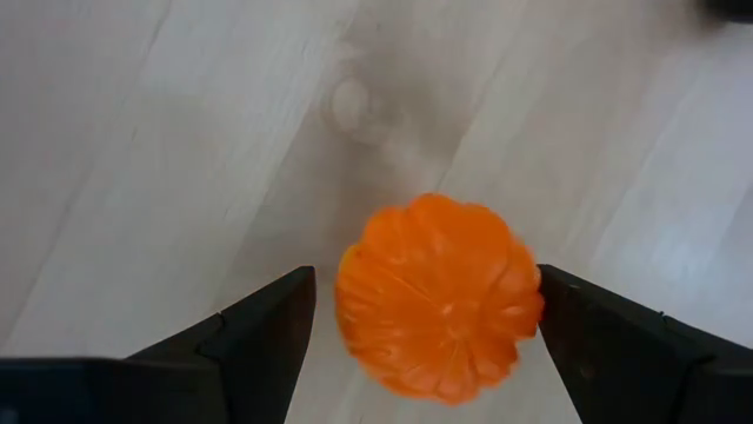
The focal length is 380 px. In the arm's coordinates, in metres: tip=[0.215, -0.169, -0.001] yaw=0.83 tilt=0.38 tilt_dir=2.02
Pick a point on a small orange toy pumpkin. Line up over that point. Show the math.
Small orange toy pumpkin: at (438, 298)
Spot straight below the gripper: (415, 282)
Offset right in the image ≈ 0.001 m
Offset up in the image ≈ 0.001 m
Image right, in the arm's axes = (cos(yaw), sin(yaw)) = (cos(0.83), sin(0.83)) = (0.675, 0.738)
Image up, in the arm's axes = (-sin(yaw), cos(yaw)) = (-0.738, 0.675)
Move = offset right × image right + offset up × image up = 0.001 × (0.675, 0.738) + 0.001 × (-0.738, 0.675) = (0.000, 0.001) m
New position = tip + move = (0.215, -0.169) + (0.000, 0.001) = (0.215, -0.168) m
Length of the move = √(0.000² + 0.001²) = 0.001 m
Lined up before moving (within 0.02 m)? 0.001 < 0.02, so yes
